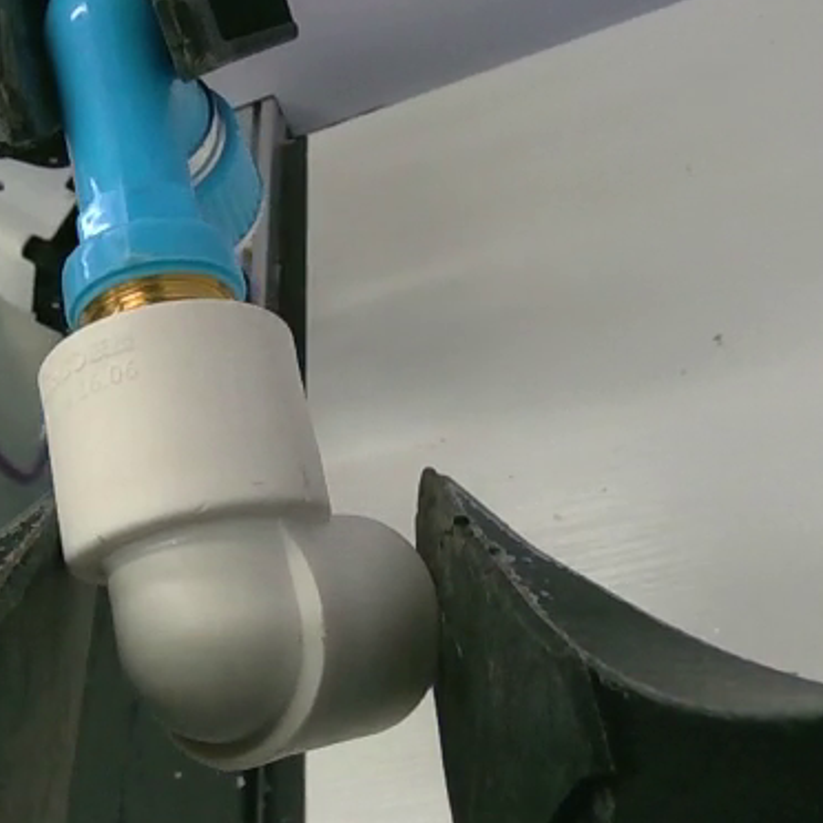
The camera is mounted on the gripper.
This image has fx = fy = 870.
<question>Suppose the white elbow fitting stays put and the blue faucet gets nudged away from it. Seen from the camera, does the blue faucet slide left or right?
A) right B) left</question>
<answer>B</answer>
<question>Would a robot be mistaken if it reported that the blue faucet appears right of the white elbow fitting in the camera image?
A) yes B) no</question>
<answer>A</answer>
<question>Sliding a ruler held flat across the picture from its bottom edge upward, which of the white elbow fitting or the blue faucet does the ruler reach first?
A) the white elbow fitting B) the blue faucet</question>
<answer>A</answer>
